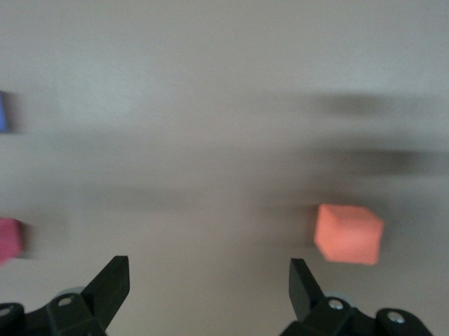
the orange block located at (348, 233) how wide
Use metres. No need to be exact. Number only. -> 0.09
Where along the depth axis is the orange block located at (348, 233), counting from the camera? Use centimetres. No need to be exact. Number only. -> 34
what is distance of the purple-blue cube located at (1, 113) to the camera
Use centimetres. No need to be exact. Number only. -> 40
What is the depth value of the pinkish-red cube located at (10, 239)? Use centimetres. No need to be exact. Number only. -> 42
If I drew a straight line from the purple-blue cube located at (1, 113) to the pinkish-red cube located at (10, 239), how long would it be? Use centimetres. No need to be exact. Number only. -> 20
